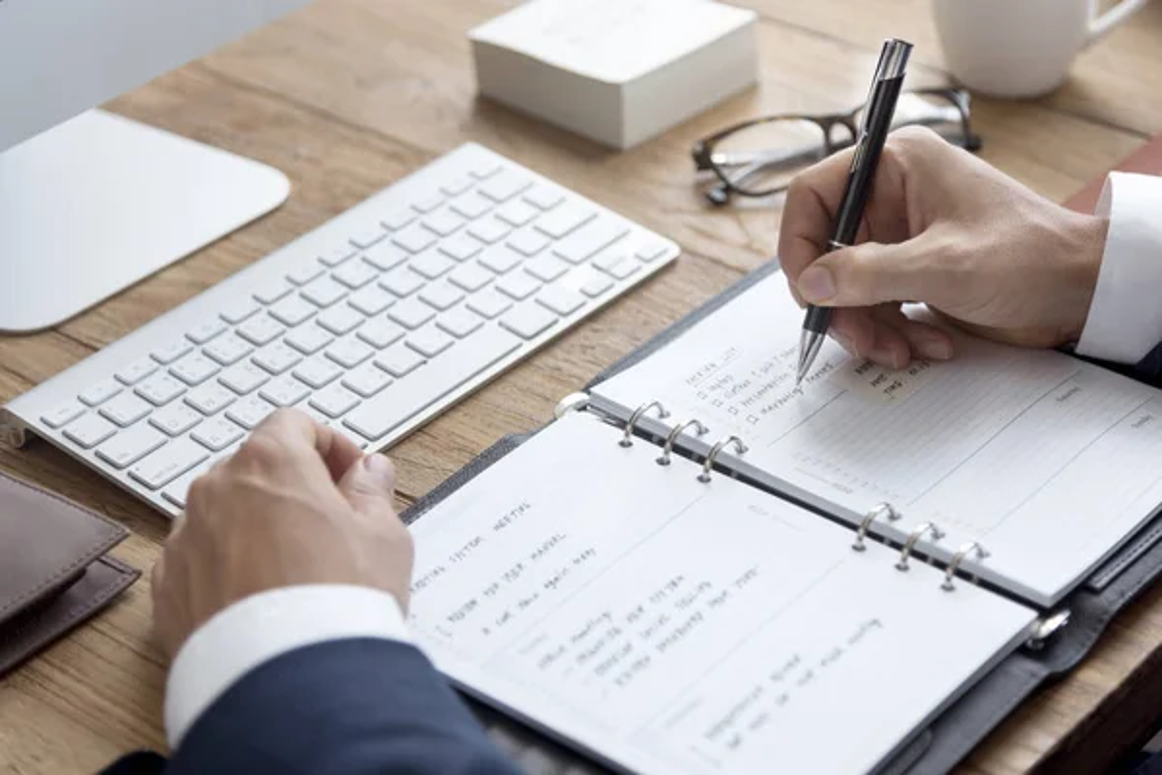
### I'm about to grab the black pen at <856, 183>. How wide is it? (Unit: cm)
0.8 cm

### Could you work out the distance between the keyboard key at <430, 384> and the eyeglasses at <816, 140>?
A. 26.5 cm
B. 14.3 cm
A

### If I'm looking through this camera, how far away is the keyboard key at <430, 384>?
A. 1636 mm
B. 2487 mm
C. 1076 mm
C

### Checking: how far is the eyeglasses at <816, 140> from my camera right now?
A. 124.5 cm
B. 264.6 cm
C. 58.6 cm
A

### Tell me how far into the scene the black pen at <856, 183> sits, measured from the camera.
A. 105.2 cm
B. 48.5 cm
A

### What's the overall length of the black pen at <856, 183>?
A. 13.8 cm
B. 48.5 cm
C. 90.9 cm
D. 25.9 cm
A

